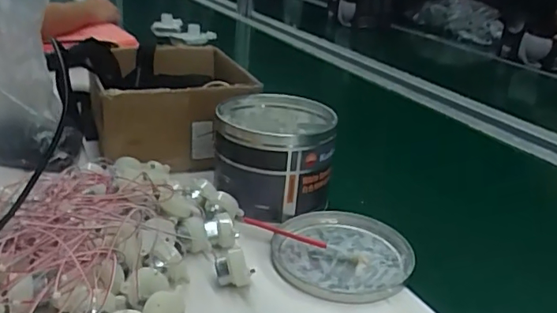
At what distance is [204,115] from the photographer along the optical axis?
610 mm

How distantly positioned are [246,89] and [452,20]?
1.258m

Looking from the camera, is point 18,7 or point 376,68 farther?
point 376,68

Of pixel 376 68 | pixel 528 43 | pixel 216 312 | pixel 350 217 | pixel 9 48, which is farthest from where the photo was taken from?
pixel 528 43

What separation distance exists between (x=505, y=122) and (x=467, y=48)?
74.7cm

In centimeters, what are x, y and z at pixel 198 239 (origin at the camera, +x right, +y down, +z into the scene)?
(-7.3, 7.5, 48.4)

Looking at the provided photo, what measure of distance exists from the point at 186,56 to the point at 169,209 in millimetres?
319

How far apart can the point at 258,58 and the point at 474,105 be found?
68.2 cm

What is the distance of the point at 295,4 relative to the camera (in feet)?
7.785

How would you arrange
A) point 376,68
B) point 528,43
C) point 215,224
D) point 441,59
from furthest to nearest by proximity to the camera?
point 441,59, point 528,43, point 376,68, point 215,224

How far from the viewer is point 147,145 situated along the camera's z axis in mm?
602

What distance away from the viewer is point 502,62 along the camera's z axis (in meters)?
1.410

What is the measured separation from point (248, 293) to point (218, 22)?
1351 millimetres

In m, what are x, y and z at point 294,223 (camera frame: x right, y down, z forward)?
(0.016, 0.067, 0.536)

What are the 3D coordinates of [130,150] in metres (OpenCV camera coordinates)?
(-0.168, -0.007, 0.601)

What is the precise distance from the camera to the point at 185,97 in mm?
597

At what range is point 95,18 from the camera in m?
1.247

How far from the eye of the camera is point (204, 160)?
0.637m

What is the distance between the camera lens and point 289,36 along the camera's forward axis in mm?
1541

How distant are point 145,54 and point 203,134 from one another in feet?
0.716

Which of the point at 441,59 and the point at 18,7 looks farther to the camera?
the point at 441,59

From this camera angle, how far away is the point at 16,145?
622 millimetres

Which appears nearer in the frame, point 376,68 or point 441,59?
point 376,68
